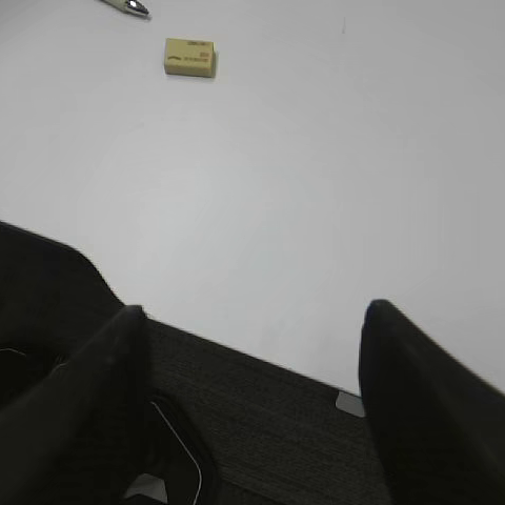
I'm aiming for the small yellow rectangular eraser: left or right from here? left
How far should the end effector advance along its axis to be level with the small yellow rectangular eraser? 262 mm
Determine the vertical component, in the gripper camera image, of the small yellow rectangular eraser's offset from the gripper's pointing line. up 37 mm
